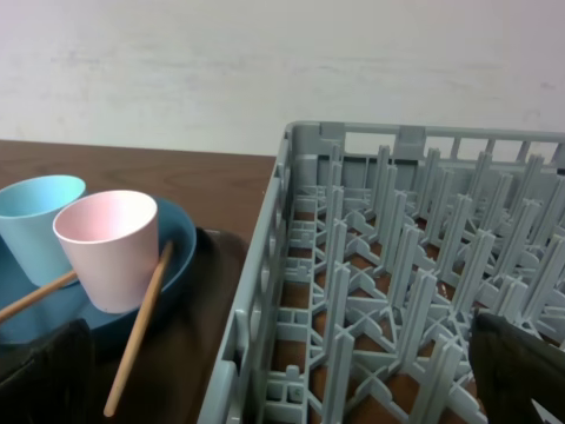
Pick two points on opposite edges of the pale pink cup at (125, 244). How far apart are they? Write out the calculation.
Actual size ≈ 6.7 cm
Edges: (75, 270), (157, 229)
Size in the image = √((157 − 75)² + (270 − 229)²) = 92 px
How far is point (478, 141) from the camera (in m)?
0.51
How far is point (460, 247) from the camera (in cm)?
37.6
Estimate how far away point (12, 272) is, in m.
0.35
